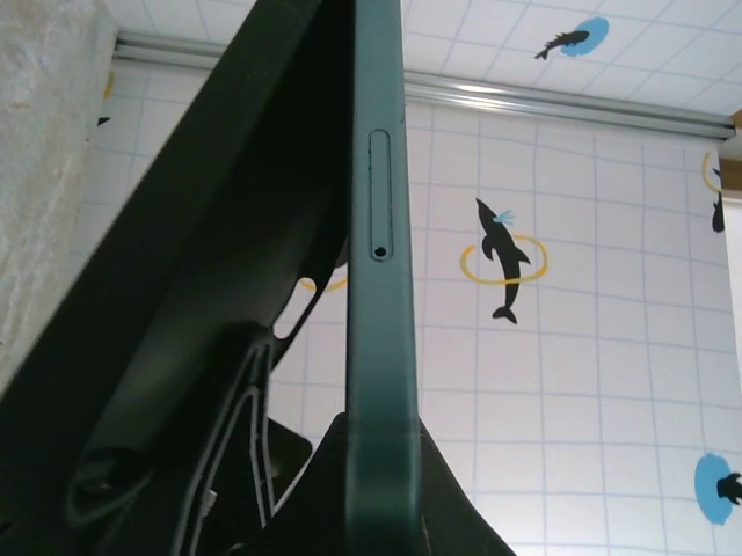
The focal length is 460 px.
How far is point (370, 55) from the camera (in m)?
0.088
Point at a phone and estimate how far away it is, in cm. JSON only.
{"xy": [377, 290], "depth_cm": 7.1}
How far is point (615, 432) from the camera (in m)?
0.641
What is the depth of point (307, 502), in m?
0.060
